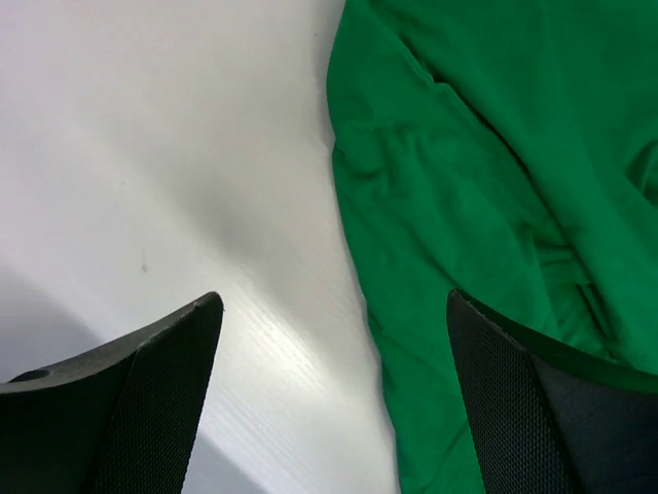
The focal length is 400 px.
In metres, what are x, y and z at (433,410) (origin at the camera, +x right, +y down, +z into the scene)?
(0.078, 0.127, 0.316)

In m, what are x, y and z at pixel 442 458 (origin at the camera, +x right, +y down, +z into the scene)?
(0.088, 0.170, 0.325)

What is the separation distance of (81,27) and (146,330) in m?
0.244

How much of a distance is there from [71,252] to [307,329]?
0.171 meters

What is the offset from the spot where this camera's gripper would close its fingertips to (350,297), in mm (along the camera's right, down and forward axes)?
(13, 18, 148)

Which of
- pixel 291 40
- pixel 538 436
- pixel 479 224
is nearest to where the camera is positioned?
pixel 538 436

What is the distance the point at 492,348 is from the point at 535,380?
2.3cm

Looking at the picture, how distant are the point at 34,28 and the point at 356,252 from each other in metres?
0.250

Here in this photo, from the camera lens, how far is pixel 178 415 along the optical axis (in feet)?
0.355

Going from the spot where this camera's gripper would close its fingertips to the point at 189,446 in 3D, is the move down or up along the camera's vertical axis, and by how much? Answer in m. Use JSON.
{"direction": "down", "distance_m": 0.040}

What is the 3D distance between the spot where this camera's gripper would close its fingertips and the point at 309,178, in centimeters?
14.9

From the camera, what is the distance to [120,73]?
25.8 centimetres

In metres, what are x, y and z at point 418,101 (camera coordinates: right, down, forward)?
(0.059, -0.103, 0.280)

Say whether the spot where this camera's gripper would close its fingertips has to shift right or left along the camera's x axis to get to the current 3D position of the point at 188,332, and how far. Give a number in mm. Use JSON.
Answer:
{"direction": "left", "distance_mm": 40}

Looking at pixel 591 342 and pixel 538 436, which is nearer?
pixel 538 436

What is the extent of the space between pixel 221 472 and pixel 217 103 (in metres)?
0.271

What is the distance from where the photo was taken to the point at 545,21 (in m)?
0.281

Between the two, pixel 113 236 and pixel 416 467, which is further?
pixel 416 467

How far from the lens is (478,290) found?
0.989 ft

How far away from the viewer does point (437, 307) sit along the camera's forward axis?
30.3cm

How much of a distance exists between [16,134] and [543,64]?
360mm

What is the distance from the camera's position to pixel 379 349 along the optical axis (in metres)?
0.304

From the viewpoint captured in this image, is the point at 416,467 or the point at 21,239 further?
the point at 416,467

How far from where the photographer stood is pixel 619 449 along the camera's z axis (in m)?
0.059

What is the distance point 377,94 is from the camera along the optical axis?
275 millimetres

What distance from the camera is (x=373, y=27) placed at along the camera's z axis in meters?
0.268

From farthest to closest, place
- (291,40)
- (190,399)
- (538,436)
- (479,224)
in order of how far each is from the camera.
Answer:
(479,224)
(291,40)
(190,399)
(538,436)
